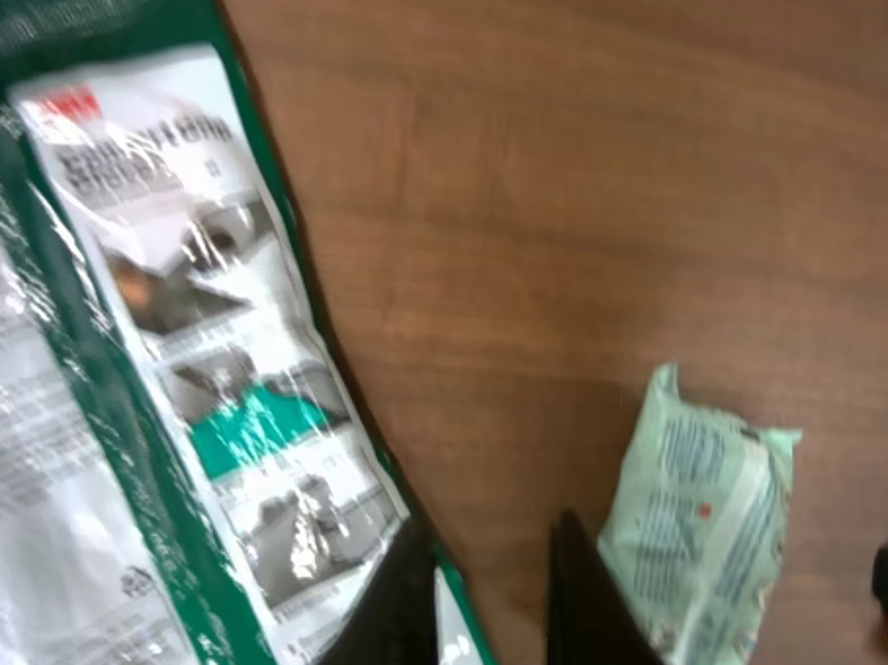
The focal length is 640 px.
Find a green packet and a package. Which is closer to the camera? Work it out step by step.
Green packet: at (145, 478), depth ~ 19.8 cm
Package: at (693, 536), depth ~ 23.3 cm
Comparison: 19.8 < 23.3
Answer: green packet
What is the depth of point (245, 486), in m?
0.21
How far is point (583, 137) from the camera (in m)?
0.27
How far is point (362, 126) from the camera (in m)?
0.24
